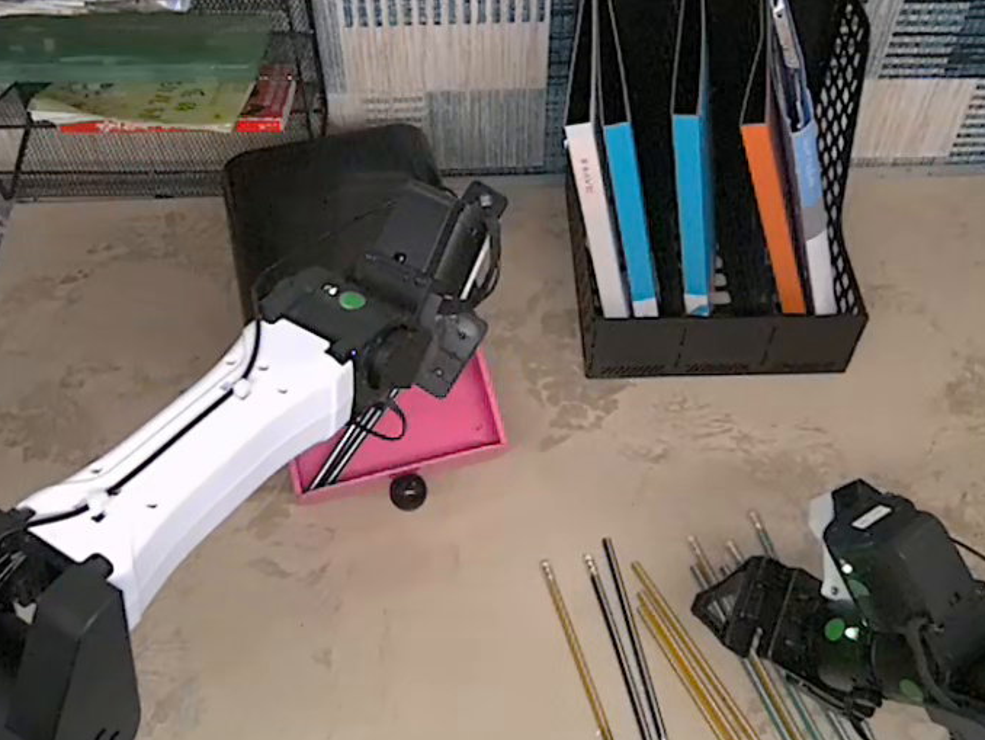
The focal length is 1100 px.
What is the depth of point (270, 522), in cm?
97.7
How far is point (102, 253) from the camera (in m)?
1.17
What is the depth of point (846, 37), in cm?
102.8
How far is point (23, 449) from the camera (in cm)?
102.5
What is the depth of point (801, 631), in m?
0.72
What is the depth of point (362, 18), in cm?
111.0
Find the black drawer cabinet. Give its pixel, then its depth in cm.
(285, 230), 97.5 cm
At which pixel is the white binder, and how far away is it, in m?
(590, 178), 0.882 m
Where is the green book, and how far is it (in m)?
(208, 44), 1.045 m
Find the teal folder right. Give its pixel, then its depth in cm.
(693, 127), 85.3 cm
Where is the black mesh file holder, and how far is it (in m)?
(828, 2), 1.052 m
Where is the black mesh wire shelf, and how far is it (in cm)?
(51, 95), 101.6 cm
